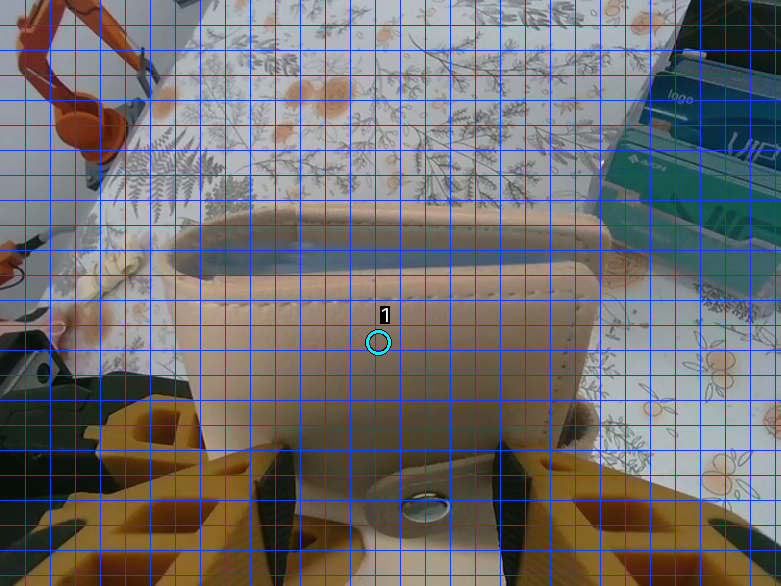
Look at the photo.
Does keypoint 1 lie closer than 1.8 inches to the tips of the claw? Yep
